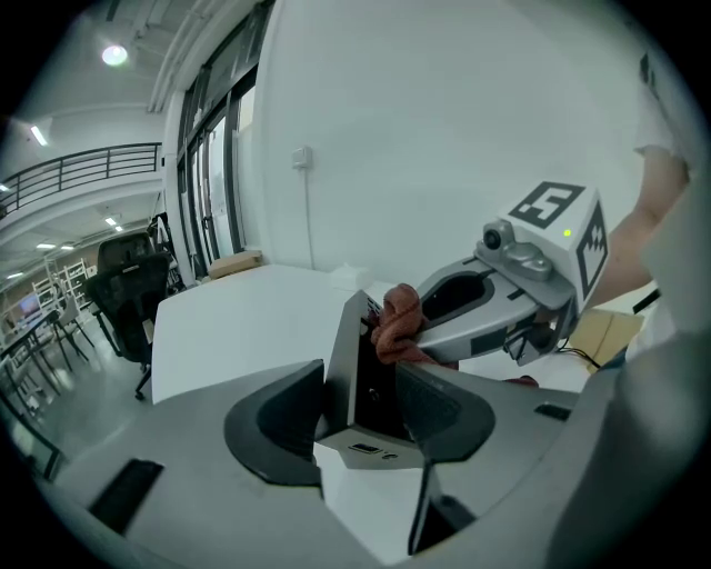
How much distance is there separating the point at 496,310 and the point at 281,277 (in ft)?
2.294

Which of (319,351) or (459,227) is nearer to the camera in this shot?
(319,351)

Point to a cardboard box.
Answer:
[232,263]

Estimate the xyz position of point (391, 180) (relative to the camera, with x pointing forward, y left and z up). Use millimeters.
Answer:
(505, -109, 338)

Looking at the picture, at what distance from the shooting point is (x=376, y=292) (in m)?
0.483

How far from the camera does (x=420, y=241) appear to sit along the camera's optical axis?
524mm

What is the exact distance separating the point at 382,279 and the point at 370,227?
20.0 cm

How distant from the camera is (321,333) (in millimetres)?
314

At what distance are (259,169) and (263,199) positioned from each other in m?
0.174

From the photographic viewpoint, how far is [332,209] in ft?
2.114

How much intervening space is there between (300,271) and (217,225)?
1.987 metres

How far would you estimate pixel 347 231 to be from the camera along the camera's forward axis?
644mm

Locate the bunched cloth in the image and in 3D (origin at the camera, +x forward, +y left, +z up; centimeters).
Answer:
(398, 322), at (11.3, -2.7, -2.9)

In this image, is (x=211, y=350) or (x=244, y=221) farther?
(x=244, y=221)

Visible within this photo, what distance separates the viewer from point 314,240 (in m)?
0.735

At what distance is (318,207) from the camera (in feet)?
2.205

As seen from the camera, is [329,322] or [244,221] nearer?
[329,322]

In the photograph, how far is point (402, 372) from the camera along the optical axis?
8.5cm

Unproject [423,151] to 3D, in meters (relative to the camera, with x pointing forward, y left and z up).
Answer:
(0.428, -0.203, 0.407)
